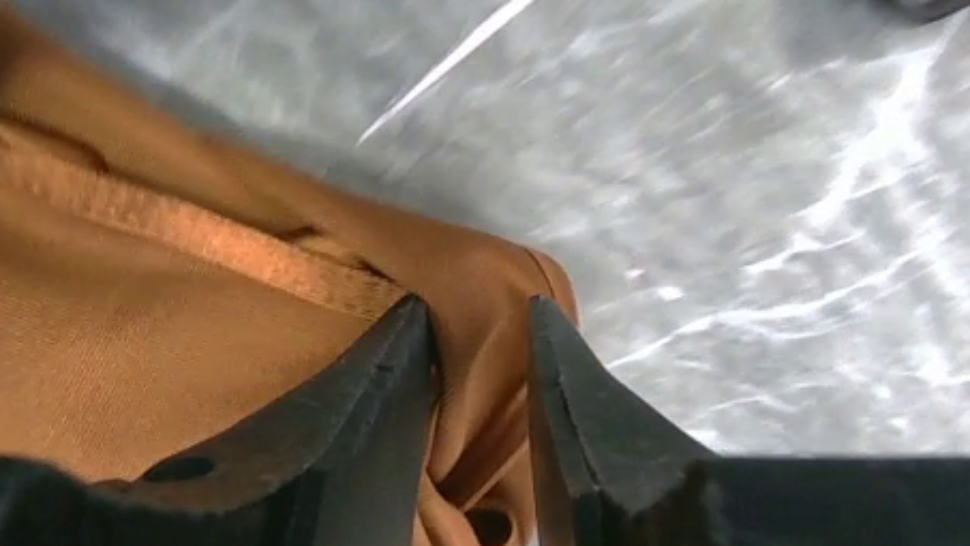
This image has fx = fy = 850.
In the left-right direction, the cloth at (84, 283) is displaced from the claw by 7.5 centimetres left.
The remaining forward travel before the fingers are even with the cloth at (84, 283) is 1.0 centimetres.
